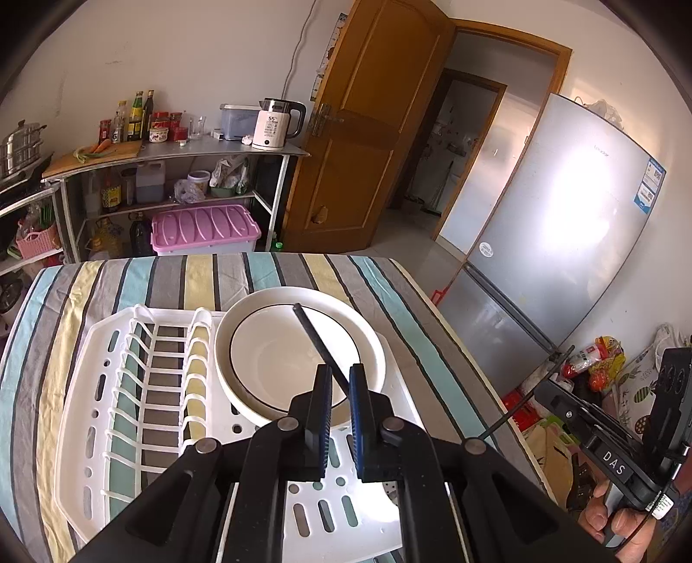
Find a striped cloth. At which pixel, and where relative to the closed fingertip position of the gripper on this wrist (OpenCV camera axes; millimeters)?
[432,346], offset (147, 38, 285)

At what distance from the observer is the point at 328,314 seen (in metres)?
0.285

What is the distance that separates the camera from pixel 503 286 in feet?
2.785

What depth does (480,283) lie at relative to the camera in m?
0.921

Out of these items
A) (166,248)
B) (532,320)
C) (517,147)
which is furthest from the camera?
(517,147)

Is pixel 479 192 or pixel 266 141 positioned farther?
pixel 479 192

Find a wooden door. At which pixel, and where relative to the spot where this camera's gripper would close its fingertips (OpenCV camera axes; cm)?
(358, 129), offset (8.9, -101.5, 115.1)

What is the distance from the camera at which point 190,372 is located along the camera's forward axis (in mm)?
247

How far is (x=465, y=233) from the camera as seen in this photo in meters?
2.661

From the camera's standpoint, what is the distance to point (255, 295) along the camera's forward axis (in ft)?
0.870

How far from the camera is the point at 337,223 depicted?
1716 mm

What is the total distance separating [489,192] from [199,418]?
291.9 centimetres

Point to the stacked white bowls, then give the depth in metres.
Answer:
[268,359], 0.231 metres

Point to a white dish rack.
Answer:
(87, 389)

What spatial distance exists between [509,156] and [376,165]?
1.578m

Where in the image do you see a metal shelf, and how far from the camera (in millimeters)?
[172,151], 784 millimeters

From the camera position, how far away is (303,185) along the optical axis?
1339mm

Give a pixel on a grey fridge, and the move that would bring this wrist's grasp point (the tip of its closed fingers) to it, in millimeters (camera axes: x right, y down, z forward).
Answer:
(562, 238), offset (718, -243, 501)

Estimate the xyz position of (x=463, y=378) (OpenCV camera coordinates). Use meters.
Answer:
(0.192, 0.122, 0.383)

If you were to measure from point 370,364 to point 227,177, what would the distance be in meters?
1.402

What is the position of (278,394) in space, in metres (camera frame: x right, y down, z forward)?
(-0.053, 0.075, 0.204)

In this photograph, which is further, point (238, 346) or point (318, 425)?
point (238, 346)

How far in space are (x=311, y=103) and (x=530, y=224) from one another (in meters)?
1.235
